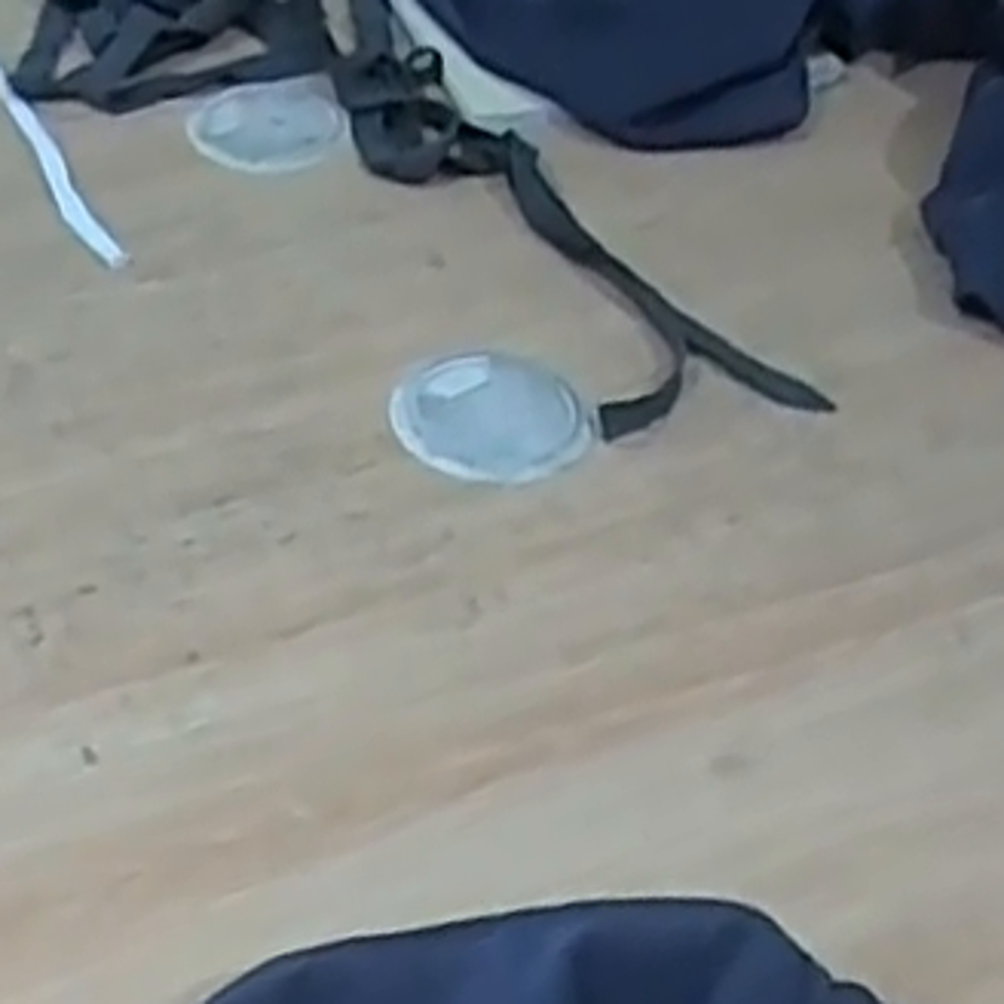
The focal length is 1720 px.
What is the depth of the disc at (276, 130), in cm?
71.8
